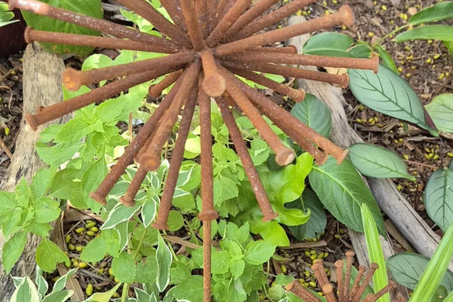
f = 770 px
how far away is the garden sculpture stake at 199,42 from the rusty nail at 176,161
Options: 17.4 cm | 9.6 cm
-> 9.6 cm
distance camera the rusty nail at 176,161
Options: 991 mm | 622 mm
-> 622 mm
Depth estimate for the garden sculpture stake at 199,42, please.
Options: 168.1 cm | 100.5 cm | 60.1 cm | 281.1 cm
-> 60.1 cm
